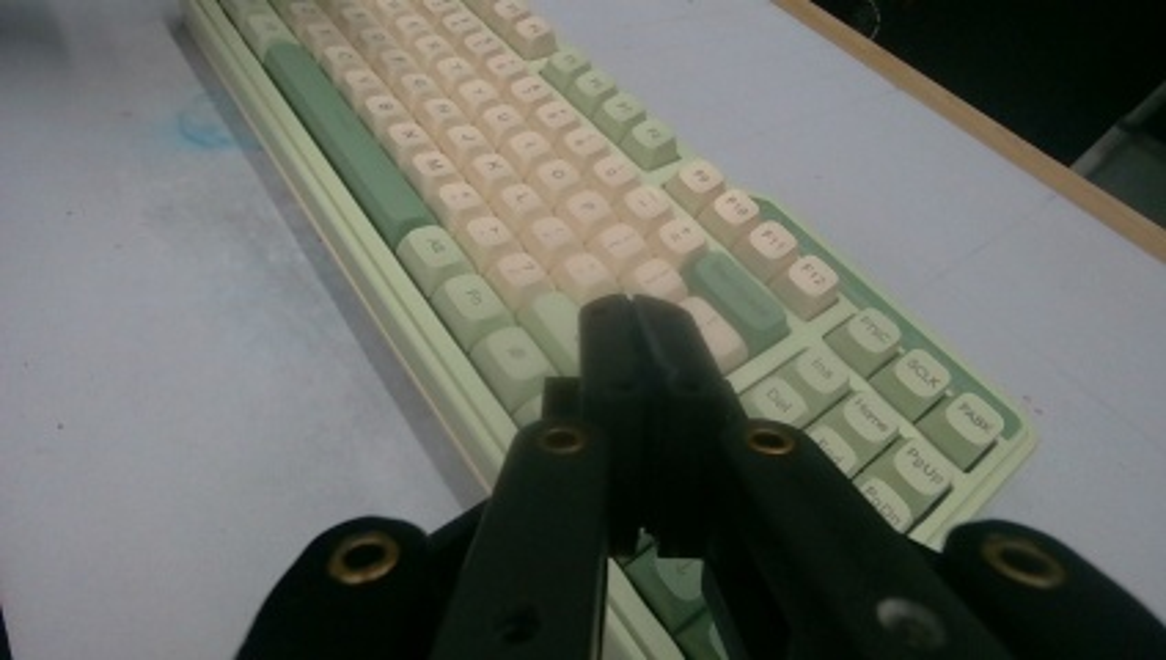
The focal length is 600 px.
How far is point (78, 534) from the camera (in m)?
0.145
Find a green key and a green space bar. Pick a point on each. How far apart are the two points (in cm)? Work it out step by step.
Green key: pixel (719, 281), depth ≈ 19.7 cm
Green space bar: pixel (391, 202), depth ≈ 19.9 cm
Difference in the image plane ≈ 11.2 cm
Depth difference = 19.9 - 19.7 = 0.2 cm
Total distance = √(difference in the image plane² + depth difference²) = √(11.2² + 0.2²) = 11.2 cm
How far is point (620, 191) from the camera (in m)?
0.219
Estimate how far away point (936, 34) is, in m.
1.593
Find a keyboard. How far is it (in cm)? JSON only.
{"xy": [507, 196], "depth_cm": 20.9}
